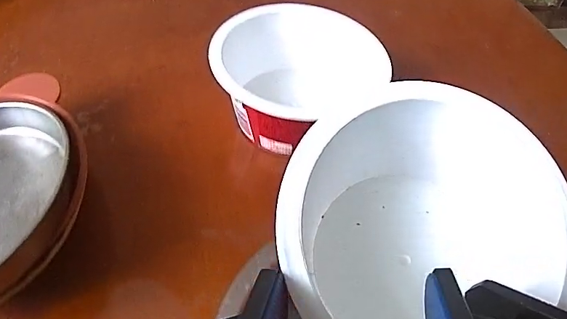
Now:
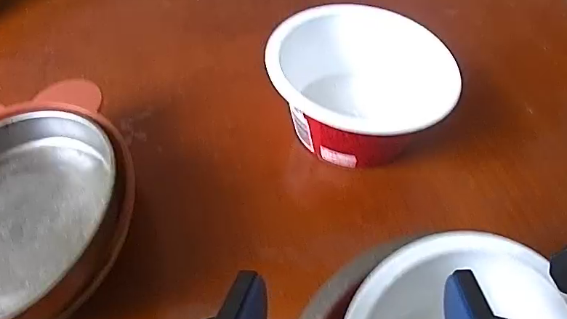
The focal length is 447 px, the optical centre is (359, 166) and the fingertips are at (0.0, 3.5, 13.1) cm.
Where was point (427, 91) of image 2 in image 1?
[360, 85]
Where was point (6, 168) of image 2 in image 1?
out of view
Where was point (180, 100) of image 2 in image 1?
[134, 94]
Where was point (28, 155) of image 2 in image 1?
out of view
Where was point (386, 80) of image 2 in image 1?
[324, 74]
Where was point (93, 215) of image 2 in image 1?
[48, 198]
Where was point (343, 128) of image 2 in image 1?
[278, 116]
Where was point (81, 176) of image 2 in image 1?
[39, 162]
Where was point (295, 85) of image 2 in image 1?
[237, 78]
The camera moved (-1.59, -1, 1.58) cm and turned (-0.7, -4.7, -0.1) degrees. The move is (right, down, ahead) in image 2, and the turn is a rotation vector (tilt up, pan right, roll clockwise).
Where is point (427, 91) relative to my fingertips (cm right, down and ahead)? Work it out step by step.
In image 1: (360, 85)
Lens distortion: small
Corrected for the turn = (360, 85) rotated by (0.7, 4.7, 0.1) degrees = (397, 79)
Parallax in x = 397 - 427 = -30 px
Pixels from centre = 397 - 359 = 38 px
Depth = (focal length * move right - pixels from centre * move ahead) / parallax = (447 * (-1.59) - 38 * 1.58) / (-30) = (-710.73 - 60.04) / (-30) = -770.77 / (-30) = 25.7 cm
Right of the camera = (x - centre x) * depth / focal length = (427 - 359) * 25.7 / 447 = 3.9 cm
Down from the camera = (y - centre y) * depth / focal length = (91 - 166) * 25.7 / 447 = -4.3 cm
Offset = (right, down, depth) - fingertips = (3.9, -4.3, 25.7) - (0.0, 3.5, 13.1) = (3.9, -7.8, 12.6) cm
Would the fingertips close on that exact spot? no
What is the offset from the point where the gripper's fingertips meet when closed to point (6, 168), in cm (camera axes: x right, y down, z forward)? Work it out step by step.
In image 1: out of view, so can't triangulate
Depth ~ 19.6 cm
Right of the camera ~ -20.1 cm
Down from the camera ~ 0.1 cm
Offset = (right, down, depth) - fingertips = (-20.1, 0.1, 19.6) - (0.0, 3.5, 13.1) = (-20.1, -3.4, 6.5) cm
Would the fingertips close on that exact spot? no
